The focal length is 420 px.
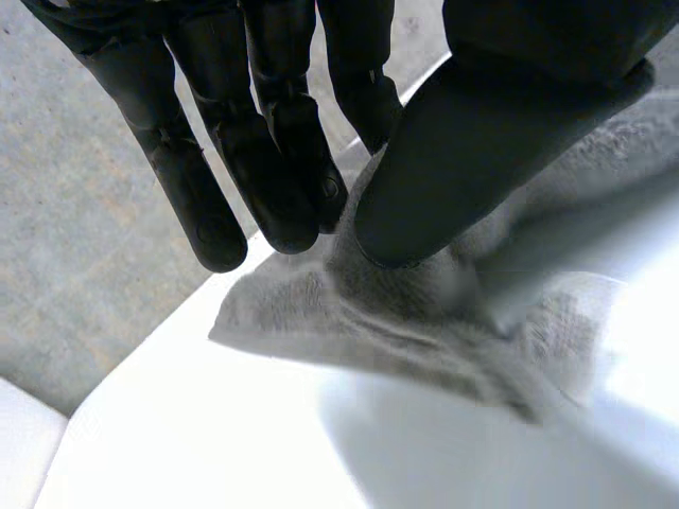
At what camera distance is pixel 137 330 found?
0.597 m

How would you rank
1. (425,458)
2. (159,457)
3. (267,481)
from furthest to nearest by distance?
(159,457), (267,481), (425,458)

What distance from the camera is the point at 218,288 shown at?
0.546 m

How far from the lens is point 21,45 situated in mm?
489

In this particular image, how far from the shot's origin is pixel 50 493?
16.15 inches

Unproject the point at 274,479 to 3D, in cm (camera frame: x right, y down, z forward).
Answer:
(-3.5, 11.6, 21.6)

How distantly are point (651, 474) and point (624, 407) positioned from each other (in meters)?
0.021

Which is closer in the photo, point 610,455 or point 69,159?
point 610,455

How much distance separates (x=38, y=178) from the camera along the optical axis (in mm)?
519

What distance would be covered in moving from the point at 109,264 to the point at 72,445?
0.747 ft

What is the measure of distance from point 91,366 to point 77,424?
9.0 cm

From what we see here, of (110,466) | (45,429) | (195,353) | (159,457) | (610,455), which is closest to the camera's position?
(610,455)

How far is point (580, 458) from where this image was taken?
13.3cm

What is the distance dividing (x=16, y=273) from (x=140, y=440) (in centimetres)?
32.7

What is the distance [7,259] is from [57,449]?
24.5 centimetres

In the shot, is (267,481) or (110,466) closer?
(267,481)

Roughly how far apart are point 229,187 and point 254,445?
0.432m

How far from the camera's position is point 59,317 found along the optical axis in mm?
557

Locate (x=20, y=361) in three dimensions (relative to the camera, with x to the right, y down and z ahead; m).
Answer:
(-0.426, 0.138, 0.550)

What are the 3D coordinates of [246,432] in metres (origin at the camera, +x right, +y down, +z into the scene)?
(-0.060, 0.111, 0.264)

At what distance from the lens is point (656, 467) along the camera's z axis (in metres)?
0.120

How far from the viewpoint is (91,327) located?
574 millimetres

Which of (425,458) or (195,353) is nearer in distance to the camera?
(425,458)
